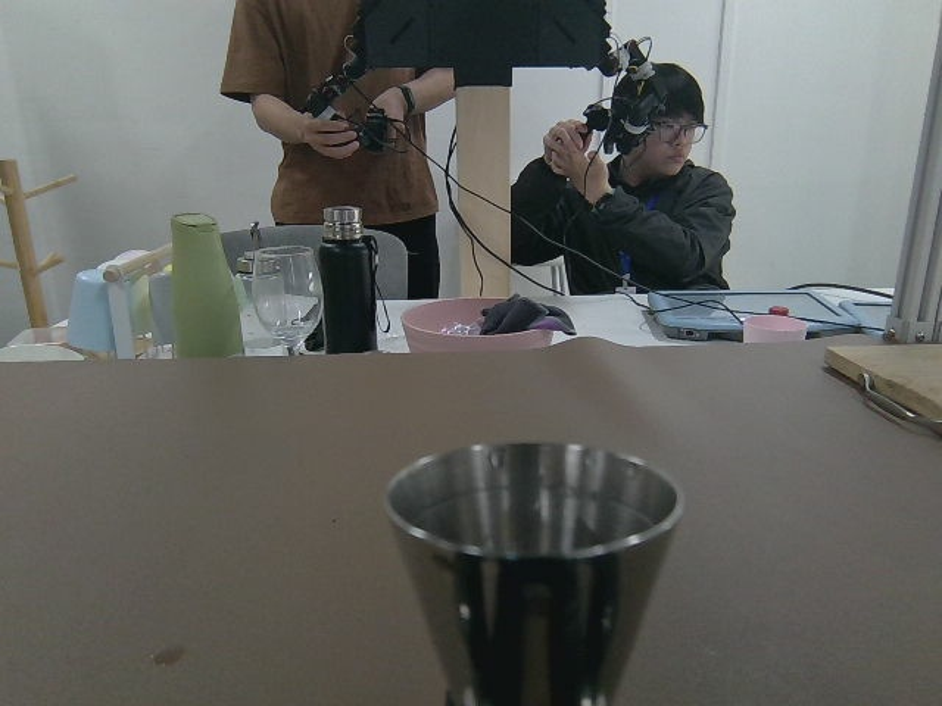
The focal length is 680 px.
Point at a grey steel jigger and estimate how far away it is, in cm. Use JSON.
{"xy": [527, 617], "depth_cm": 17.9}
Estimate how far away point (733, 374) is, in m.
0.620
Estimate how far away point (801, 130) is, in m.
2.621
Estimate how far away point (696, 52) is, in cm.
252.6
